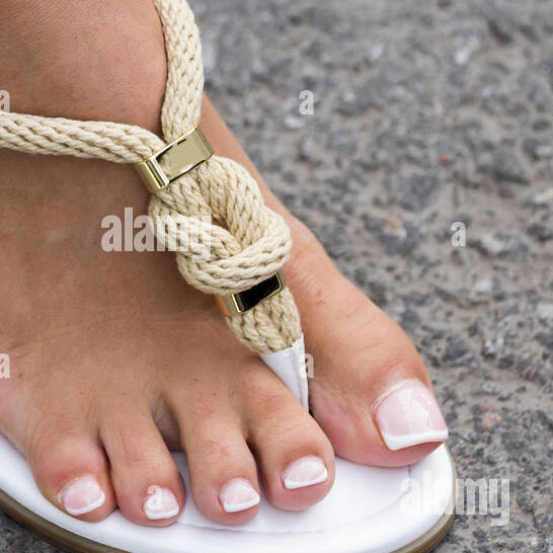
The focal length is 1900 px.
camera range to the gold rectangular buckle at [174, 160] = 41.9 centimeters
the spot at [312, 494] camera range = 41.7 centimeters
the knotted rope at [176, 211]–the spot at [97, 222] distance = 1.9 centimeters
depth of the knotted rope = 42.0 centimeters
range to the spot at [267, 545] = 41.8 centimeters
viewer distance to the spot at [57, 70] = 41.4 centimeters
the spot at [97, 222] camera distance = 42.6 centimeters
